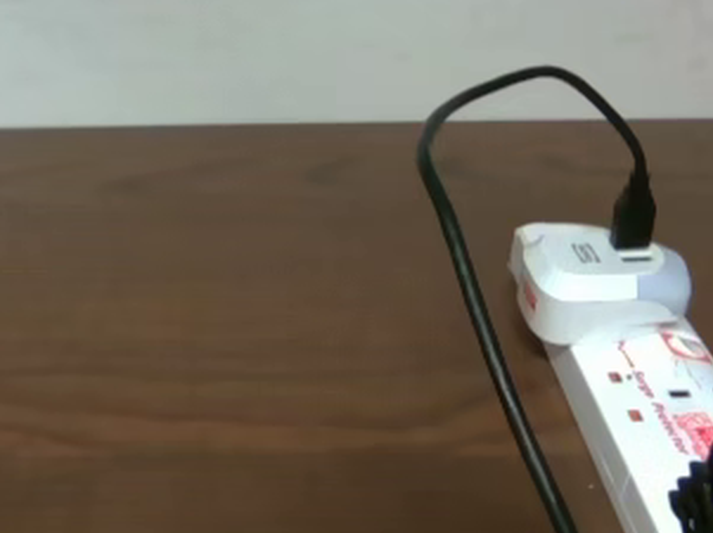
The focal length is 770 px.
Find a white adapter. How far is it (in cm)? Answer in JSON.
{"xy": [654, 399], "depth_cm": 30.5}
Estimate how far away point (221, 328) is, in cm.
39.4
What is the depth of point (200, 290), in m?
0.424
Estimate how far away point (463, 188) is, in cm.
50.4
